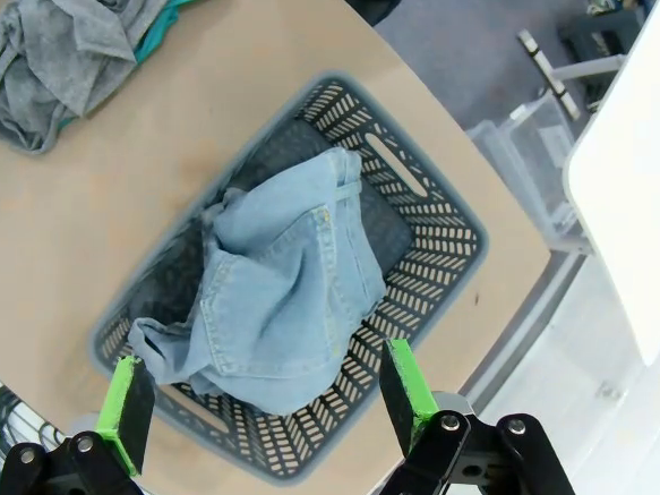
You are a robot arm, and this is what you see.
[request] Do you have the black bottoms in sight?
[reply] no
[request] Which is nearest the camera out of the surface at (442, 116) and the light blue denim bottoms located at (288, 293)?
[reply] the light blue denim bottoms located at (288, 293)
